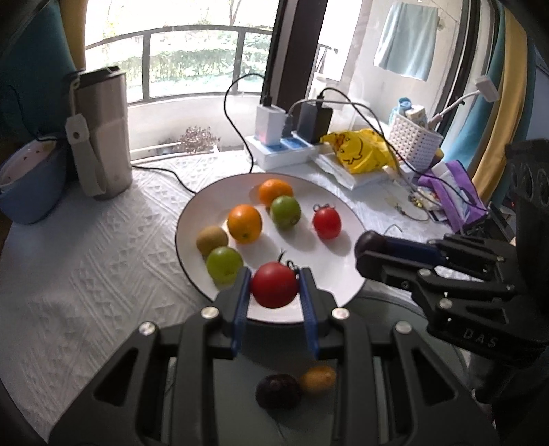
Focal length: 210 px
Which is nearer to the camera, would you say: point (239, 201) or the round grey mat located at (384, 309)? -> the round grey mat located at (384, 309)
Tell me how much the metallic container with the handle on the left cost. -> Can't tell from the photo.
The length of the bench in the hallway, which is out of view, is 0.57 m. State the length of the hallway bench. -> The hallway bench is 0.57 m long.
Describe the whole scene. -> A black gripper reaches over a table with a pale patterned covering, where a round white plate holds several small red, orange, green and brownish fruits or vegetables. More items lie on a dark surface in front of the plate, and a metallic container with a handle stands to the left. Behind are cables, a crinkled yellow packet and bright windows with curtains at the sides.
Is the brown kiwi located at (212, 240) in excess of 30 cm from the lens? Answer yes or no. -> no
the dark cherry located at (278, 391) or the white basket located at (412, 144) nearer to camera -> the dark cherry
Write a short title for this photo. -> Gripper Over a Plate of Produce
